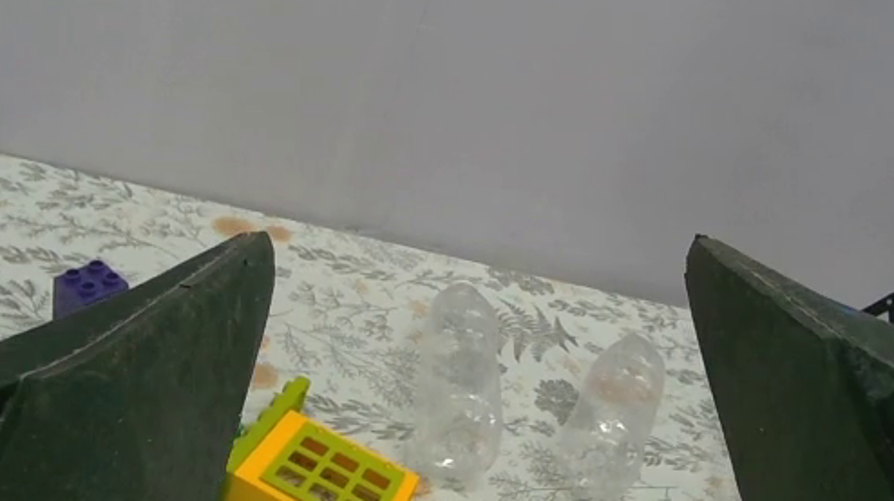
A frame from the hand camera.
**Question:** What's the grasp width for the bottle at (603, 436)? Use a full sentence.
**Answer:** The bottle at (603, 436) is roughly 7 cm across.

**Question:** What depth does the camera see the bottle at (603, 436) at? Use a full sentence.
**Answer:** The range from the camera to the bottle at (603, 436) is 60 cm.

